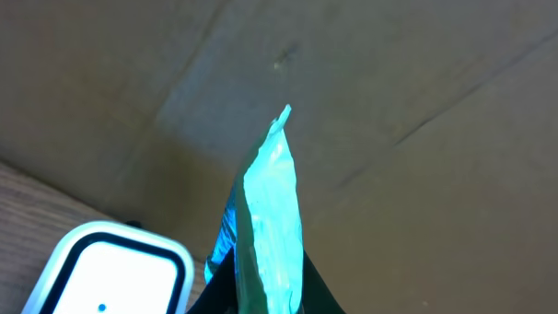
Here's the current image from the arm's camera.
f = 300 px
Query: How far away does the spot at pixel (x=76, y=177) sit from the point where this was shot? In centimetres, please. No need to be exact. Format: JSON
Result: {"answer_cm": 27}
Query: How far away does the spot at pixel (x=4, y=295) sit from the point where this was shot? In centimetres, please. No need to be exact. Format: JSON
Result: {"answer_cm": 20}
Query: How far away does the spot at pixel (x=457, y=193) sit from the point where this was shot? In centimetres, please. No need to be exact. Format: JSON
Result: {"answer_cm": 23}
Query: How far away does the spot at pixel (x=438, y=290) sit from the point where this was shot? In centimetres, please. No need to be exact. Format: JSON
Result: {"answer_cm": 31}
Query: How far away does the spot at pixel (x=492, y=66) sit from the point where this was shot? In centimetres, please. No need to be exact. Format: JSON
Result: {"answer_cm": 17}
